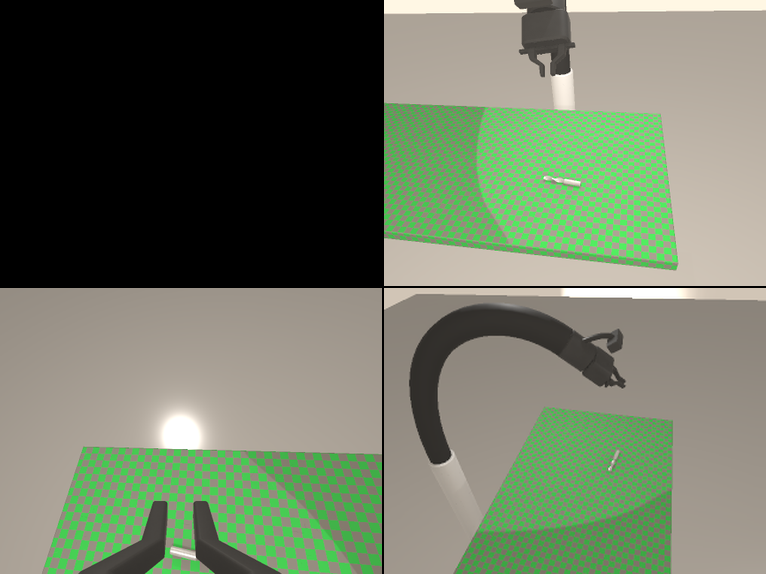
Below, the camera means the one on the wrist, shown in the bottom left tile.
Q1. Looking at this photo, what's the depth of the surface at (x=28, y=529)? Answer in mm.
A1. About 1233 millimeters from the camera.

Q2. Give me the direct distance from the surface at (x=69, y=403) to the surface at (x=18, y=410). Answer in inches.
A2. Best guess: 15.7 inches.

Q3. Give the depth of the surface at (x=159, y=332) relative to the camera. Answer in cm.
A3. Estimated at 196.7 centimeters.

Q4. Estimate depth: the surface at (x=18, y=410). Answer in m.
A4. The camera is 1.649 meters from the surface at (x=18, y=410).

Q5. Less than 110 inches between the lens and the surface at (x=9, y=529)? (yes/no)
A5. Yes

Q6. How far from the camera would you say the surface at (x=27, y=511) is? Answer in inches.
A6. 50.4 inches or so.

